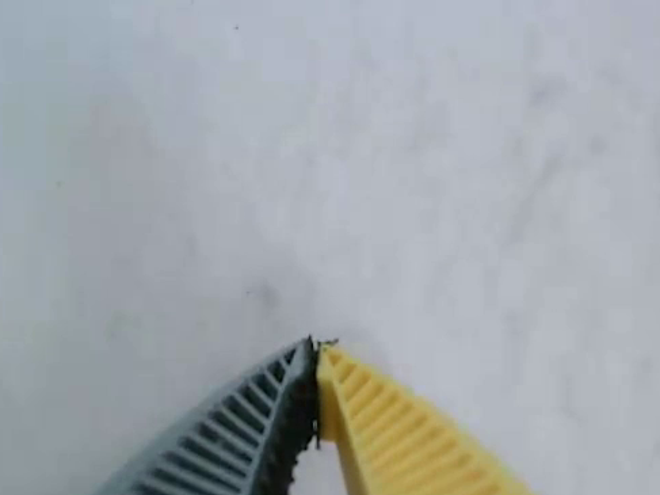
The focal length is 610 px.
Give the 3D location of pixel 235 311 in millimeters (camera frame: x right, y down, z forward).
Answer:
(-26, 17, 168)

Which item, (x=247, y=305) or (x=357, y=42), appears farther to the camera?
(x=357, y=42)

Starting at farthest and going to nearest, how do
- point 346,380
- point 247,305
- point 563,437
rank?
point 247,305 > point 563,437 > point 346,380

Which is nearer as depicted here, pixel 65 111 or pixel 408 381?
pixel 408 381

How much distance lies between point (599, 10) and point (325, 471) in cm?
15.8

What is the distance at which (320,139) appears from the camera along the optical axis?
18.3cm

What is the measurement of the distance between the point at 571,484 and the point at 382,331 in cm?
5.7

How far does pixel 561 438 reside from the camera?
0.15 m

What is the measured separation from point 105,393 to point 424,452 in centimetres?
10.4

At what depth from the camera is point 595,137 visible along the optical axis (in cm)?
17.3

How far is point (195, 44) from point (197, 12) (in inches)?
0.49

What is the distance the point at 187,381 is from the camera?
0.535 feet

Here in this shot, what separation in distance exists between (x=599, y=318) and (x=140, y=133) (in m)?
0.14

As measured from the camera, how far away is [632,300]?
157mm

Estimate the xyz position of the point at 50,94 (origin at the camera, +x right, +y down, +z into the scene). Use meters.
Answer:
(-0.089, -0.049, 0.199)

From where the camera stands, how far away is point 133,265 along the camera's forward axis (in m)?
0.18

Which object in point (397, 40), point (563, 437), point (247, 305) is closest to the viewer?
point (563, 437)

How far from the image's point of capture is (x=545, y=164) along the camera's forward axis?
17.2cm

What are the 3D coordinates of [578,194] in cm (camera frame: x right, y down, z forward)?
(6.9, -1.5, 16.8)

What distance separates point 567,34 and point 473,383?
11.1 centimetres

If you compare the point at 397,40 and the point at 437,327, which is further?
the point at 397,40

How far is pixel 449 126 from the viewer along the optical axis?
17.9 centimetres

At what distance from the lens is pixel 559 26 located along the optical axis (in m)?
0.19
